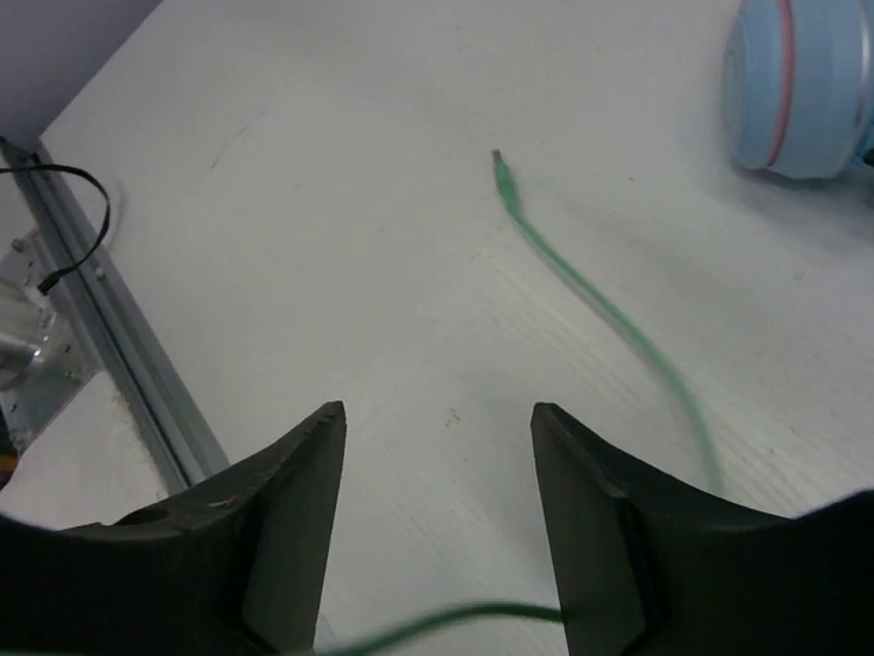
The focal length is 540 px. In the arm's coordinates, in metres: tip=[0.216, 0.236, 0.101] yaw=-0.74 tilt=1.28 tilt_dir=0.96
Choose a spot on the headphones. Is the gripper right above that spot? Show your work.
Headphones: pixel (796, 69)
Going straight down, the gripper lands at: (536, 473)
Error right in the picture ~ 0.124 m
Error up in the picture ~ 0.124 m
Picture right, in the arm's axes = (cos(yaw), sin(yaw)) = (cos(-0.74), sin(-0.74)) = (0.738, -0.674)
Picture up, in the arm's axes = (-sin(yaw), cos(yaw)) = (0.674, 0.738)
Move = error right * picture right + error up * picture up = 0.124 * (0.738, -0.674) + 0.124 * (0.674, 0.738) = (0.175, 0.008) m
New position = tip + move = (0.216, 0.236) + (0.175, 0.008) = (0.391, 0.244) m
Length of the move = sqrt(0.175**2 + 0.008**2) = 0.175 m
Lined up (within 0.02 m)? 0.175 >= 0.02, so no
